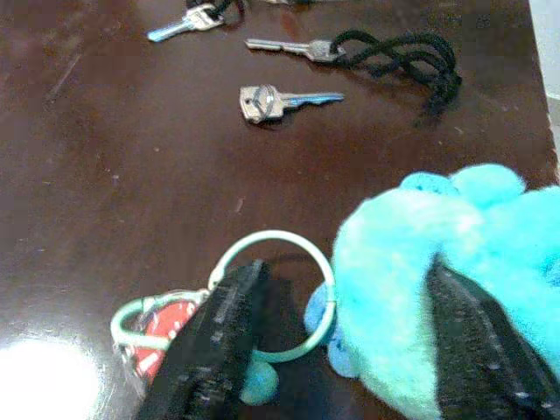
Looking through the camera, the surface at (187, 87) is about 18.2 cm away.
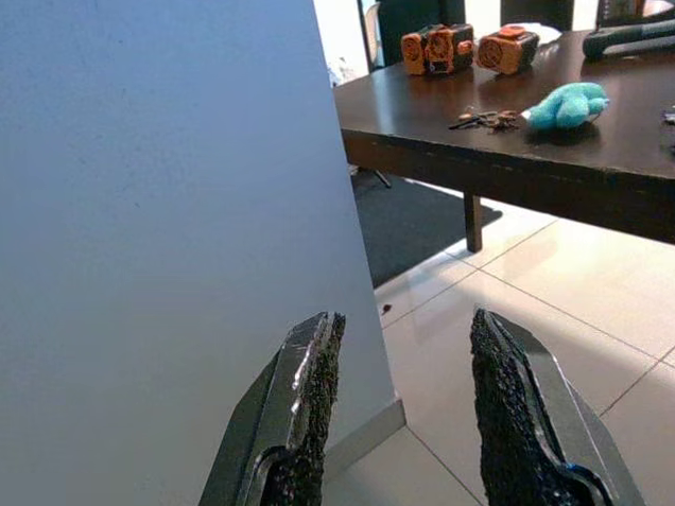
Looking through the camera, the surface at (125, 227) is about 54.7 cm away.
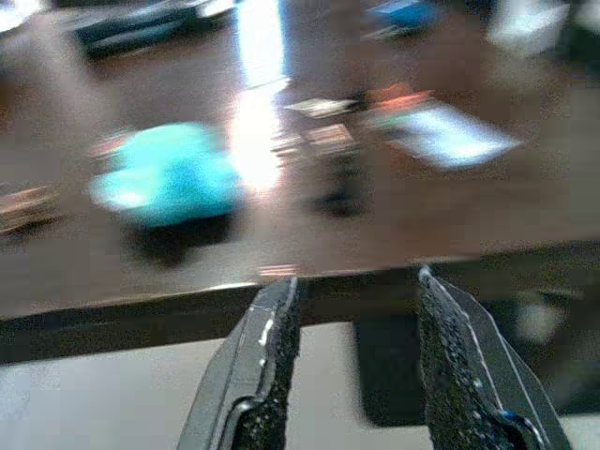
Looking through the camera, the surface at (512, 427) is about 6.2 cm away.
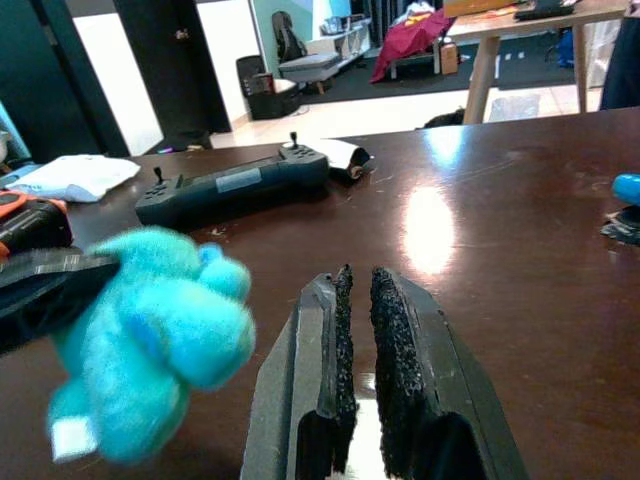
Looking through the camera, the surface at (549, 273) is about 25.7 cm away.
